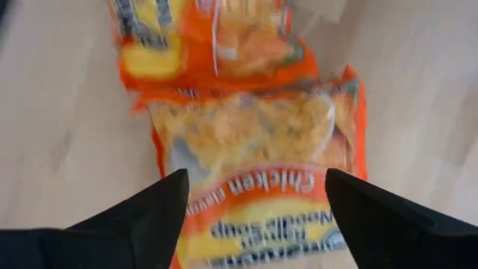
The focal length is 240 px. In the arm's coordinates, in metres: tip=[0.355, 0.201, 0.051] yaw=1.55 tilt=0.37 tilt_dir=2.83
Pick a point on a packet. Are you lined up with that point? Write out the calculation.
Packet: pixel (256, 142)
Going straight down, the gripper lands at: (256, 173)
Error right in the image ≈ 0.001 m
Error up in the image ≈ 0.015 m
Image right, in the arm's axes = (cos(yaw), sin(yaw)) = (cos(1.55), sin(1.55)) = (0.021, 1.000)
Image up, in the arm's axes = (-sin(yaw), cos(yaw)) = (-1.000, 0.021)
Move = error right * image right + error up * image up = 0.001 * (0.021, 1.000) + 0.015 * (-1.000, 0.021) = (-0.015, 0.001) m
New position = tip + move = (0.355, 0.201) + (-0.015, 0.001) = (0.340, 0.202) m
Distance to move = sqrt((-0.015)^2 + 0.001^2) = 0.015 m
Lined up (within 0.02 m)? 0.015 < 0.02, so yes
